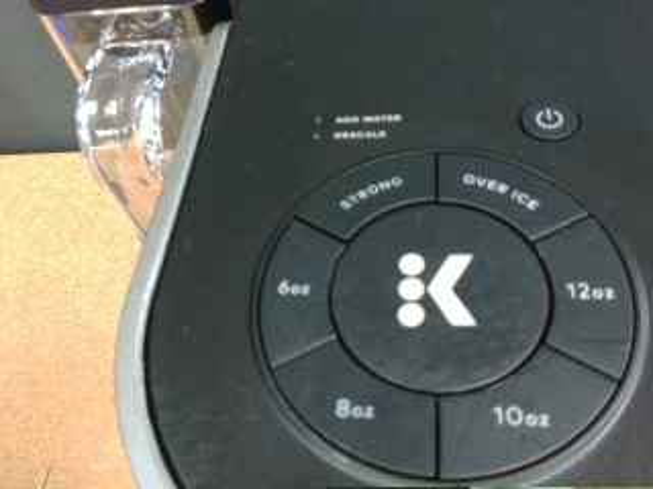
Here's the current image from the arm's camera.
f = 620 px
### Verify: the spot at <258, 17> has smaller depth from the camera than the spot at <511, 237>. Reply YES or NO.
NO

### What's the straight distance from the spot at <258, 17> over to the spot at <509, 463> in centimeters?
About 12 cm

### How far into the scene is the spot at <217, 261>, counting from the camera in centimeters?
About 13 cm

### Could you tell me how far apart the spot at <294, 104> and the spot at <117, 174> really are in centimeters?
About 10 cm

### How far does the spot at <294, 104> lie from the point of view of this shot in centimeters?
About 15 cm

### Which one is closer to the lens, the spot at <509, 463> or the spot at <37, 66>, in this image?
The spot at <509, 463>

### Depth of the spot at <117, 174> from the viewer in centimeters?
About 22 cm

